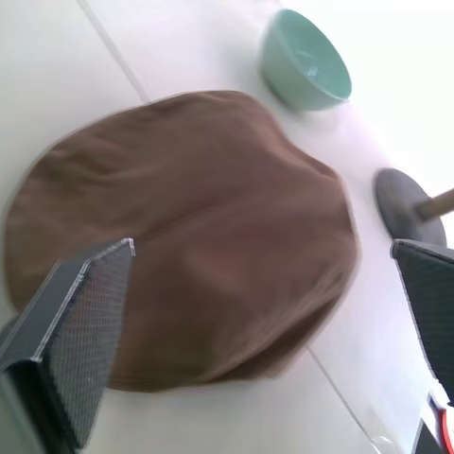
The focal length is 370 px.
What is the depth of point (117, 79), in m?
0.330
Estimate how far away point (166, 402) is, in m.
0.223
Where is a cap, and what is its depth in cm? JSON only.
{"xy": [193, 228], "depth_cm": 21.1}
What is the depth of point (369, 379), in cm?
35.9
